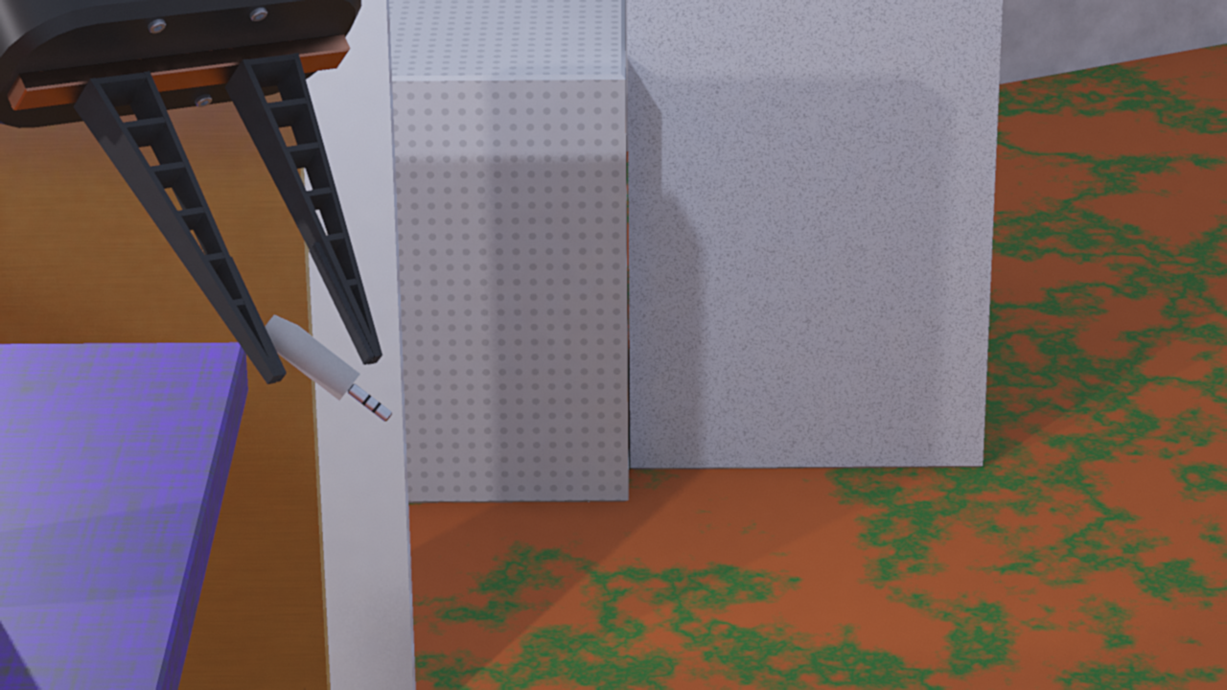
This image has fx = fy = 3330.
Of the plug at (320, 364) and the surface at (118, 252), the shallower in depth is the plug at (320, 364).
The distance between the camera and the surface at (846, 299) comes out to 3.5 meters.
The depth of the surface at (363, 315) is 0.9 meters.
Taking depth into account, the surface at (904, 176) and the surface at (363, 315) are 2.6 meters apart.
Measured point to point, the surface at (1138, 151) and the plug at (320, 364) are 3.6 meters apart.
